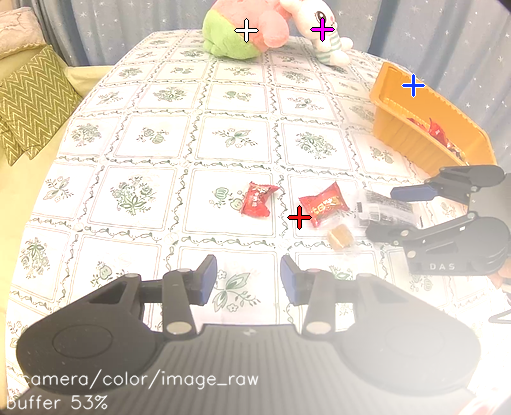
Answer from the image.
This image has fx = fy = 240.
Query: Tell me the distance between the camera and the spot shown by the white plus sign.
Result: ~12.6 inches
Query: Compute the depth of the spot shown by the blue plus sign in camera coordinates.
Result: ~13.0 inches
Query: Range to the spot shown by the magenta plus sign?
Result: ~13.7 inches
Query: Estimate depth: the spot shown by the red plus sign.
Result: ~8.8 inches
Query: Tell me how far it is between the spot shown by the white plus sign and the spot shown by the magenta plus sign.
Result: ~6.1 inches
